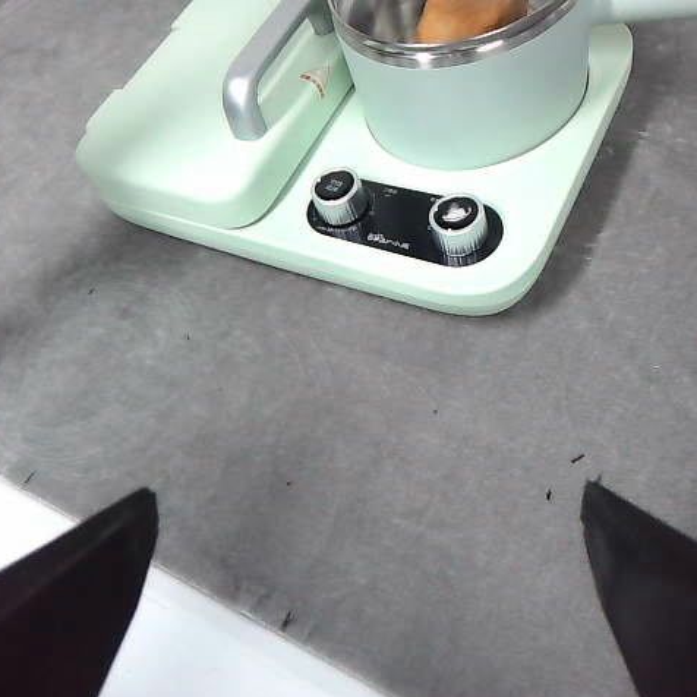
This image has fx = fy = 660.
Across and up/down, how far is the pot near x=469, y=103 from where the TCP is pointing? Use inches. Answer: right 2.3 inches / up 2.6 inches
Which way should the end effector shift to line up with the knob near x=338, y=196, left or right? Answer: left
What advance is still needed to bring the fingertips level with the pot near x=469, y=103? Use inches. Answer: about 12.1 inches
Which direction and how far sideways to align the fingertips with the lid near x=160, y=150? Use inches. Answer: left 5.8 inches
